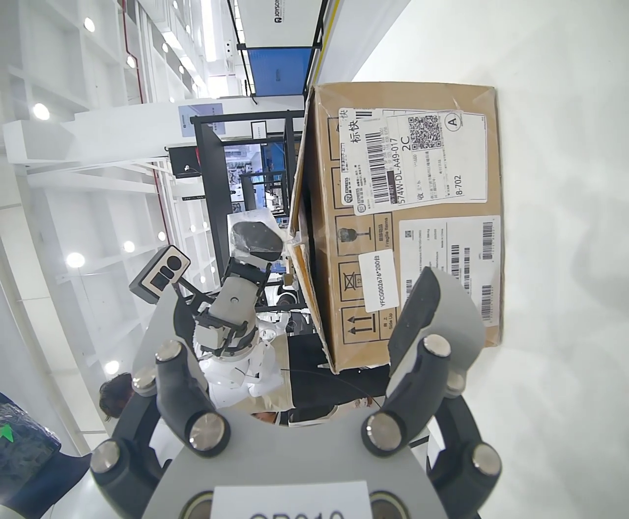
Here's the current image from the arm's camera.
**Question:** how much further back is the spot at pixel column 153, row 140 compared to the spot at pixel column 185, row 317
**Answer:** Roughly 318.3 cm.

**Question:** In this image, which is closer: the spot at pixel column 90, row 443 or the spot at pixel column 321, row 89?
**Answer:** The spot at pixel column 321, row 89.

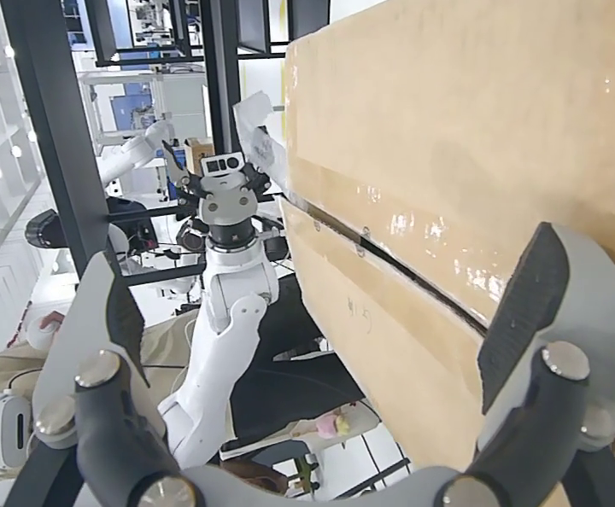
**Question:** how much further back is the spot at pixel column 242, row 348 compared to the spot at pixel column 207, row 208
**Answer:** Roughly 10.1 cm.

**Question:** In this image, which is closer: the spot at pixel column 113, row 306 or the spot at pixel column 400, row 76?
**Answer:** The spot at pixel column 113, row 306.

